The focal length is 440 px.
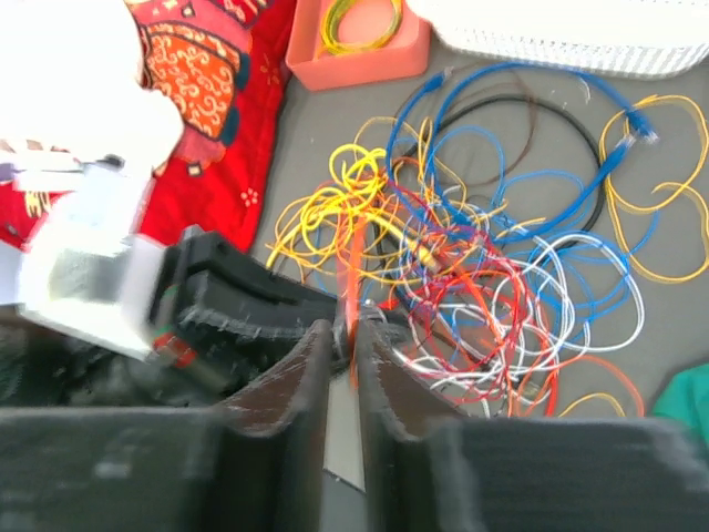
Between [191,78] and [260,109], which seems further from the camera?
[260,109]

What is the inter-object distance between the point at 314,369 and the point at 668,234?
0.442m

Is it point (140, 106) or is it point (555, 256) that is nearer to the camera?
point (555, 256)

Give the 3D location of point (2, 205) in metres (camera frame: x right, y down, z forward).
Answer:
(-0.511, -0.093, 0.623)

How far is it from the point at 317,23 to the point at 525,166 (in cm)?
38.6

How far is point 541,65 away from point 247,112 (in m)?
0.371

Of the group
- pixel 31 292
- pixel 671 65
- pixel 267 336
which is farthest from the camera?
pixel 671 65

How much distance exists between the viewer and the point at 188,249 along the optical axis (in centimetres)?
20.6

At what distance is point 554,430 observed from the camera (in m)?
0.033

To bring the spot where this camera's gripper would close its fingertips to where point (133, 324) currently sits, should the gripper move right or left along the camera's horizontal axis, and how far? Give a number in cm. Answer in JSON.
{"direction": "left", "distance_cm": 8.7}

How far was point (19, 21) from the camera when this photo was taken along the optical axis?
19.72 inches

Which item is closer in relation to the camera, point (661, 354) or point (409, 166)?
point (661, 354)

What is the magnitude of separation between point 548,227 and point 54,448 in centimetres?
47.6

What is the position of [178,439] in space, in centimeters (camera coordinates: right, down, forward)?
(-1.6, 1.5, 3.8)

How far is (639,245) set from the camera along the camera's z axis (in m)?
0.418

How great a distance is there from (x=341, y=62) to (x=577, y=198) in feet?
1.091

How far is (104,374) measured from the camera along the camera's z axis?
0.686 feet

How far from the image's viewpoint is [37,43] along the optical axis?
48.5cm

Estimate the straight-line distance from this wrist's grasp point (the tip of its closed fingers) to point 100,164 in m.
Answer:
0.109

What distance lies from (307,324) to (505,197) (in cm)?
34.3

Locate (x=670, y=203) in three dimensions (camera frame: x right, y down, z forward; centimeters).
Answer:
(30.9, -6.5, 41.9)

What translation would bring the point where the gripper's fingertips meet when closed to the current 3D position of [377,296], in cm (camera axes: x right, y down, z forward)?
(3.0, 1.1, 35.7)

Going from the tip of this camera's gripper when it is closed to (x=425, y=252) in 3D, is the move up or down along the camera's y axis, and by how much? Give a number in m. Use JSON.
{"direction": "up", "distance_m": 0.040}

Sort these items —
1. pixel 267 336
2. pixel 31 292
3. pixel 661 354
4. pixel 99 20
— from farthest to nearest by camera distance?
pixel 99 20, pixel 661 354, pixel 267 336, pixel 31 292

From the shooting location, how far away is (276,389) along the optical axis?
0.287 ft

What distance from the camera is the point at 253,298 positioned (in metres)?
0.208

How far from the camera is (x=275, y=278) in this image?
0.738 ft
